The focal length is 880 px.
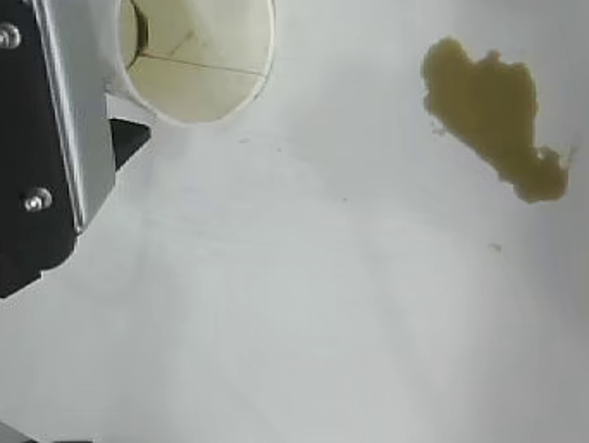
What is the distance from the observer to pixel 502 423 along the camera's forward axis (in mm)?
353

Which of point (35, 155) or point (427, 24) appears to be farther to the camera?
point (427, 24)

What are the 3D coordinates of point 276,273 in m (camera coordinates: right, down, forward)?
(-0.009, 0.025, 0.432)

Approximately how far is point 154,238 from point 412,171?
17.4 centimetres

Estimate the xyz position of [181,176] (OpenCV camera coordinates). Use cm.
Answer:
(-6.0, -2.4, 47.5)

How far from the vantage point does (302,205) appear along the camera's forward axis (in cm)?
41.9

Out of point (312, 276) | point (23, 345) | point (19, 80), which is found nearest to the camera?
point (19, 80)

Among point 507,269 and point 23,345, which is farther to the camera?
point 23,345

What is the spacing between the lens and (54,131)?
246 mm

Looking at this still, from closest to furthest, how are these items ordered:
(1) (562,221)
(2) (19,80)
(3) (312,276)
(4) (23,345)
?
(2) (19,80) → (1) (562,221) → (3) (312,276) → (4) (23,345)

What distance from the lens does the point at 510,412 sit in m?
0.350

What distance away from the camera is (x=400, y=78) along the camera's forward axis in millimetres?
379

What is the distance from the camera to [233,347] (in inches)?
17.89

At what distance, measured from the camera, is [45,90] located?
9.48 inches

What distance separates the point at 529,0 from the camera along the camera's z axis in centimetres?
33.8

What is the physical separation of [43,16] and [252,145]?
21.1 cm

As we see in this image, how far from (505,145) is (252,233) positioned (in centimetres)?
14.5

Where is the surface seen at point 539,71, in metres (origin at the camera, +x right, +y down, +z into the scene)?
(0.094, -0.057, 0.337)

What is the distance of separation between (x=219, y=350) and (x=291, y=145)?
0.384 feet

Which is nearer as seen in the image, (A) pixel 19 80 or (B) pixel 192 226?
(A) pixel 19 80

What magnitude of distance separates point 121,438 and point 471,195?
0.902 feet

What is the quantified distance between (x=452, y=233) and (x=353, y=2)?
11.2 cm

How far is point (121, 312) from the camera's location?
0.514 metres
